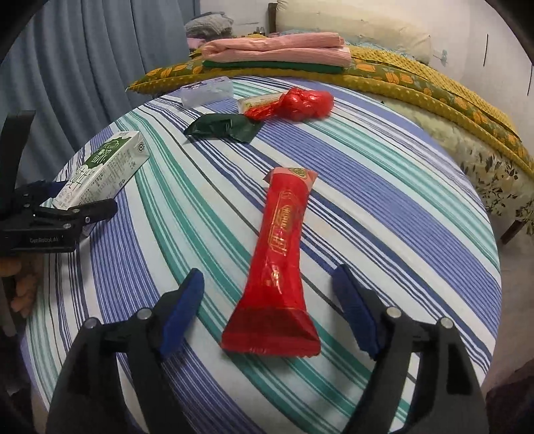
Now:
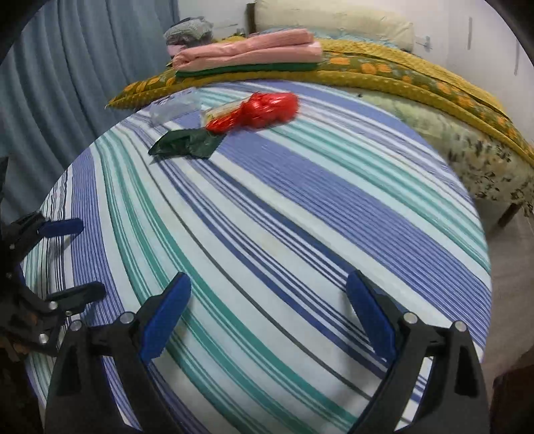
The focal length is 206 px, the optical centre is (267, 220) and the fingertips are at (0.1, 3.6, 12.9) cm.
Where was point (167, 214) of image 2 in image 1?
[207, 191]
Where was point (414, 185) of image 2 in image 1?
[436, 187]
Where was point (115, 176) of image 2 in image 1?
[144, 152]
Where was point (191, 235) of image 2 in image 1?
[236, 212]
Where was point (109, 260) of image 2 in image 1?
[137, 235]
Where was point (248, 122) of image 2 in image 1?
[286, 114]
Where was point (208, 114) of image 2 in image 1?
[246, 102]
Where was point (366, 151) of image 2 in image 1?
[395, 153]
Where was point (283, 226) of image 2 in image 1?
[331, 211]
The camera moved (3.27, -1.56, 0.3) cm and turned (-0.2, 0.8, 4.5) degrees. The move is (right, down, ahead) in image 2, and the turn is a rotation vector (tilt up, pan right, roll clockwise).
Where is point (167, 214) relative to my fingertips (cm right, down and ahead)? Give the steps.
Match in image 1: (207, 191)
Lens distortion: too large to triangulate
Estimated depth ≈ 16.3 cm
Right of the camera ≈ -8.7 cm
Down from the camera ≈ -0.5 cm
Offset = (right, down, depth) - fingertips = (-8.7, -0.5, 16.3) - (0.1, 3.6, 12.9) = (-8.8, -4.1, 3.4) cm
Would the fingertips close on that exact spot? no
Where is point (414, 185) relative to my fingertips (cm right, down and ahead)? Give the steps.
Match in image 1: (436, 187)
Lens distortion: too large to triangulate
Estimated depth ≈ 16.4 cm
Right of the camera ≈ 14.6 cm
Down from the camera ≈ -3.5 cm
Offset = (right, down, depth) - fingertips = (14.6, -3.5, 16.4) - (0.1, 3.6, 12.9) = (14.5, -7.1, 3.5) cm
Would the fingertips close on that exact spot? no
